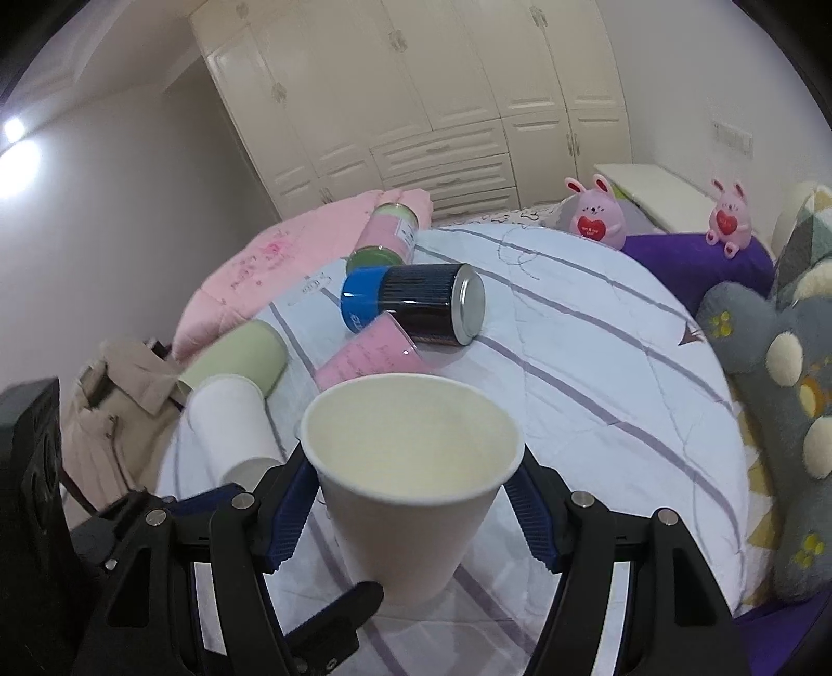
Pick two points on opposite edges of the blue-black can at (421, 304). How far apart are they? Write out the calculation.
Physical span ≈ 12.1 cm
Opposite edges: (340, 304), (484, 304)
Span in the image = 484 − 340 = 144 px
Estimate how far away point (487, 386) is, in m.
0.220
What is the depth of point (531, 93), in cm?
121.1
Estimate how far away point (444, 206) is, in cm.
184.2
